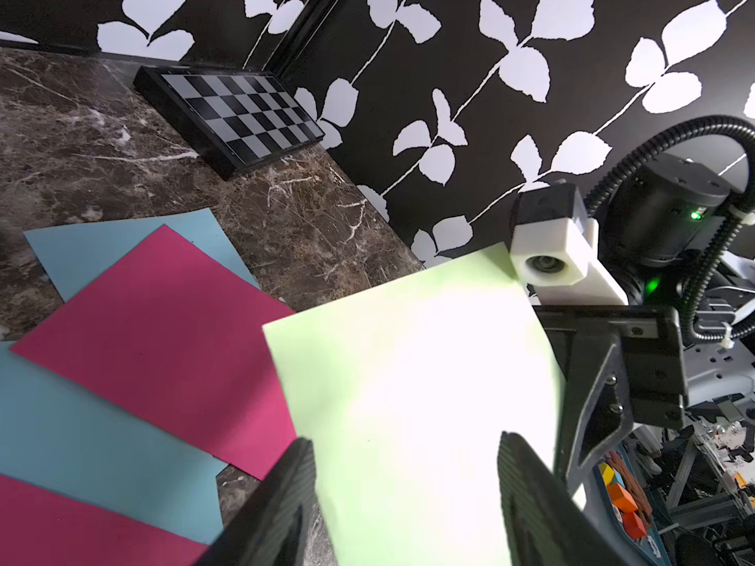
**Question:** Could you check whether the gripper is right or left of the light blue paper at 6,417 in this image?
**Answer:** right

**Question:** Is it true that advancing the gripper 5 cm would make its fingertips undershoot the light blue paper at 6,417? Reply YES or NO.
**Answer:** YES

